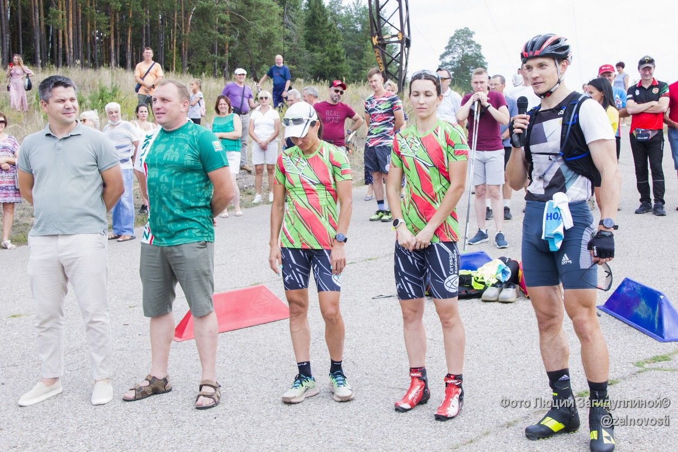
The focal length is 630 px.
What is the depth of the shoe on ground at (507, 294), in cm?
603.5
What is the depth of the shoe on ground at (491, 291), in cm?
609.4
